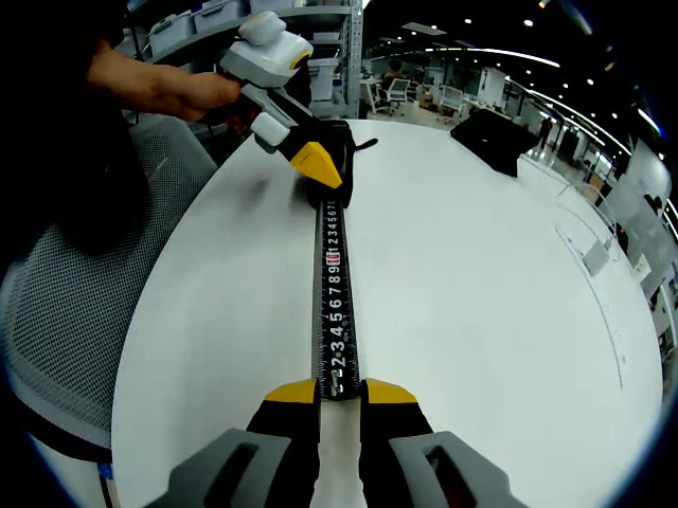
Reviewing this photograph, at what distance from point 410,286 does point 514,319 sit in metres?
0.107

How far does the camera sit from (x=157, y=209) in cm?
22.0

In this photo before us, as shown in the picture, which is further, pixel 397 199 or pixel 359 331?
pixel 397 199

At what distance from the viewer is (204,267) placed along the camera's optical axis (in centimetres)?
18.2

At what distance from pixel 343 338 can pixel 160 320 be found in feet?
0.525

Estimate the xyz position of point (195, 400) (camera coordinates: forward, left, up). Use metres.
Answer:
(0.110, 0.100, -0.090)

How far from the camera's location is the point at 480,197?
27.6cm

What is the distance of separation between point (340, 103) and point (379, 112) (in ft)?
10.173

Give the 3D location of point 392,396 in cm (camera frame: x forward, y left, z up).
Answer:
(8.5, -2.2, -5.5)

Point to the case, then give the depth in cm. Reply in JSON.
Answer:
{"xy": [346, 165], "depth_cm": 20.7}

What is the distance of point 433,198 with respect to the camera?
0.855ft

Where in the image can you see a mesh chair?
[64, 319]

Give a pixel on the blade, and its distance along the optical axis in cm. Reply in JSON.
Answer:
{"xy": [336, 307], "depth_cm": 14.1}

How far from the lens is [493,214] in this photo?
9.93 inches

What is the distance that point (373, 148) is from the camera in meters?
0.359

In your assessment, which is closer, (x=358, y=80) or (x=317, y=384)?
(x=317, y=384)

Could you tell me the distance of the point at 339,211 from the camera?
0.210 metres

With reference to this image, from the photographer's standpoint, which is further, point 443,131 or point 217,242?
point 443,131

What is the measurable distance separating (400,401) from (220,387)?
4.54 inches

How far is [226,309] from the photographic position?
0.515 ft
